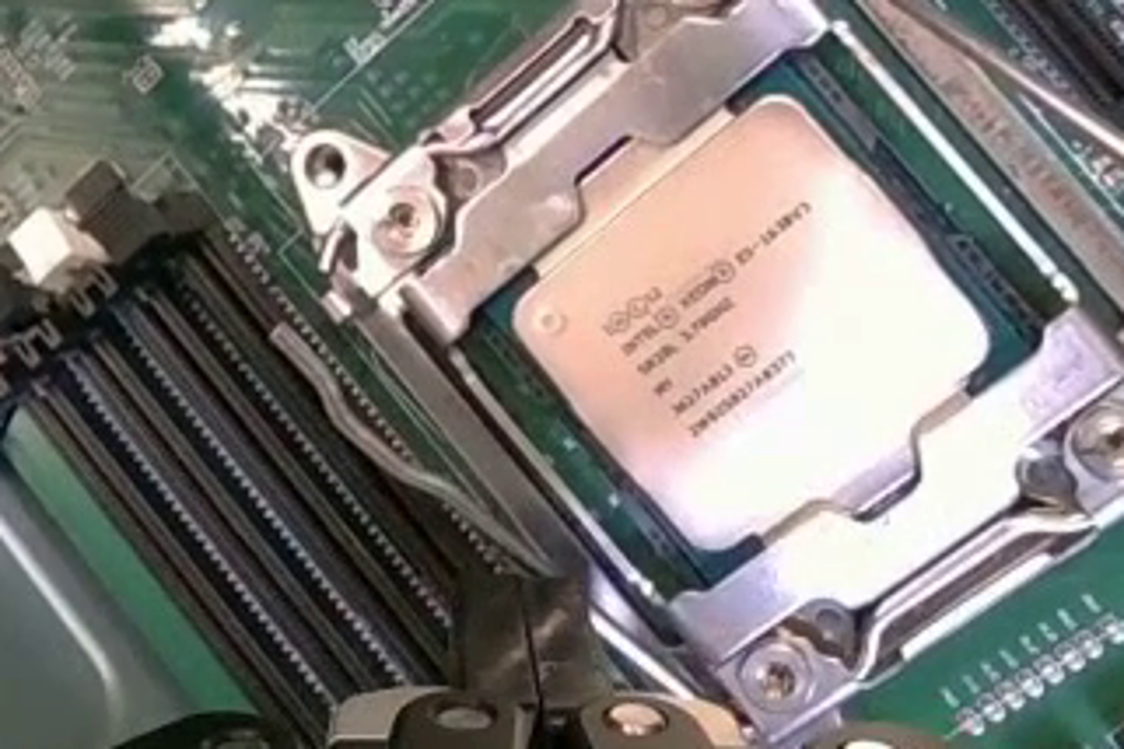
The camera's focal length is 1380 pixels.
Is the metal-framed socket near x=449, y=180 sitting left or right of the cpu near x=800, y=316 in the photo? left
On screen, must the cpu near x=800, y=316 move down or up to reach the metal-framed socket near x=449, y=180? up
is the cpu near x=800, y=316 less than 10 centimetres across yes
